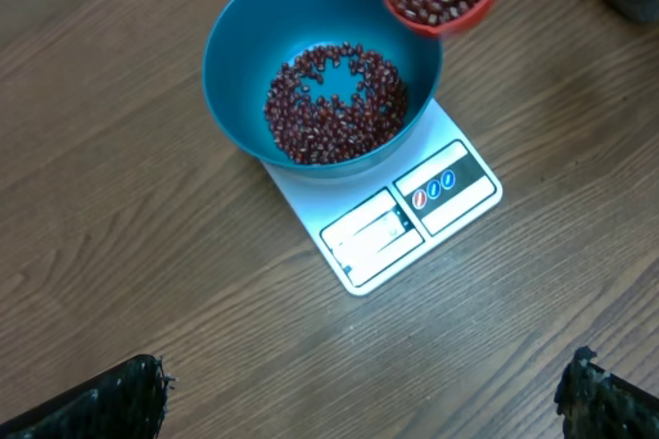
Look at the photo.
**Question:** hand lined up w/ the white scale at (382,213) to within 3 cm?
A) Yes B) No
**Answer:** B

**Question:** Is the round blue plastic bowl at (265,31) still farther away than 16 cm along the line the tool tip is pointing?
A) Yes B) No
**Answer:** A

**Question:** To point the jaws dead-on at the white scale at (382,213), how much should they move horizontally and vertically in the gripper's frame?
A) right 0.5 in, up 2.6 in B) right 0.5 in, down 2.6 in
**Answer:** B

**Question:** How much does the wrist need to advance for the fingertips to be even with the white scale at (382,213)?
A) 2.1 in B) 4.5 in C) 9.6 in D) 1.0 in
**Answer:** C

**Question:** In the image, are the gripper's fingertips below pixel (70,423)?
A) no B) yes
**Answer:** A

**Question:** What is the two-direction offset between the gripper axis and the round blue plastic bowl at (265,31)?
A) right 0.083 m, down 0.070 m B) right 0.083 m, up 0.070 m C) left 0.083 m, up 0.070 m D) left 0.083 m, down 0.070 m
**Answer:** C

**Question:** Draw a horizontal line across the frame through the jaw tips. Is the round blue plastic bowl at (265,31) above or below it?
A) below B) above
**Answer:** B

